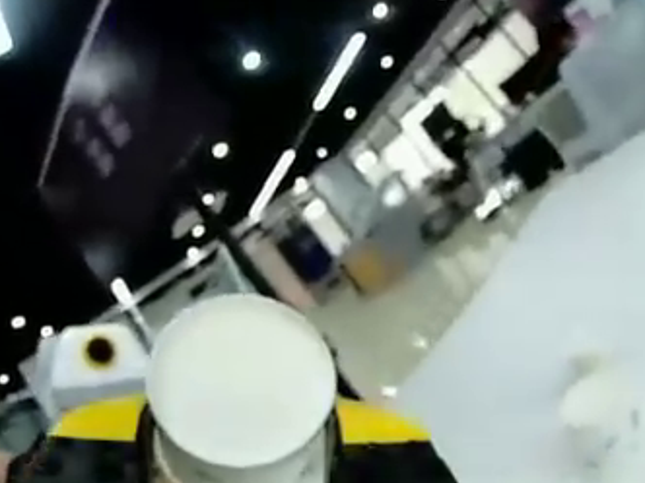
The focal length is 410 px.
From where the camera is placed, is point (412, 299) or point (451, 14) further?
point (451, 14)

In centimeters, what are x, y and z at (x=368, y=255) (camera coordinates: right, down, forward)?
(62.0, 18.4, 555.3)

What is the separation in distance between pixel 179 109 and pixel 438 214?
5.153 m

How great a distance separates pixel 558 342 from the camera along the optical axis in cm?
47.7

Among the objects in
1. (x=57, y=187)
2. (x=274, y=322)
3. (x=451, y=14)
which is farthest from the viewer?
(x=451, y=14)

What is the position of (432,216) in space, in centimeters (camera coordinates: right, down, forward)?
(149.0, -32.3, 543.7)

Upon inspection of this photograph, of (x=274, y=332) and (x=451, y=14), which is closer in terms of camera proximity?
(x=274, y=332)

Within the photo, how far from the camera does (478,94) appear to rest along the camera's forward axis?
514.6 cm

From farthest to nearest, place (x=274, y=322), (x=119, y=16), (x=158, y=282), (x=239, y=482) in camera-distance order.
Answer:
(x=158, y=282) > (x=119, y=16) > (x=274, y=322) > (x=239, y=482)

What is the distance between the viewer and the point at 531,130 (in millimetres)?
3776

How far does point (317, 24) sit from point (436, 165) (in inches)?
103.23

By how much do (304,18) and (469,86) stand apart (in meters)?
2.767

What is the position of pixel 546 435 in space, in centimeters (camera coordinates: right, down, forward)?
(23.9, 19.4, 34.3)

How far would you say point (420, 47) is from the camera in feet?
17.586

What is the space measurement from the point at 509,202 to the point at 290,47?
3.097 m

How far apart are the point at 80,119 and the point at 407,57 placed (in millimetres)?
5544

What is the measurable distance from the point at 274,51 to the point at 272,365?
4032 millimetres

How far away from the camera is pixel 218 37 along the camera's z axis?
3032mm

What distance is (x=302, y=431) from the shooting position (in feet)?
0.319

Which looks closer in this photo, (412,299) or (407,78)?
(412,299)

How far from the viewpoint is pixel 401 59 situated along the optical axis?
5371mm

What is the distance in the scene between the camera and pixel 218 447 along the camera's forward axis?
0.089 meters

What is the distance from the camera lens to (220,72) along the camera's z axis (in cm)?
344.9
